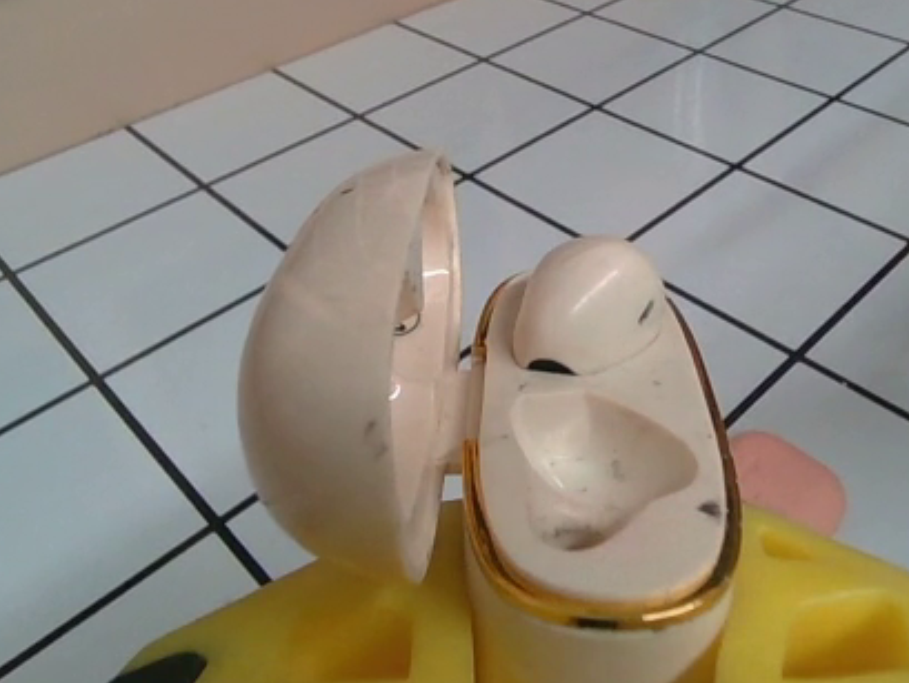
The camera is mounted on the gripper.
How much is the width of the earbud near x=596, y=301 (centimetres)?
About 1.5cm.
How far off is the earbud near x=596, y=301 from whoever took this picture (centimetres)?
About 8.6cm.
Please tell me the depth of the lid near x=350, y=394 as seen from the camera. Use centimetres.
About 6.2cm.
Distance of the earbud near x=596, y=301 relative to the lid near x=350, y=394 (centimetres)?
About 3.0cm.
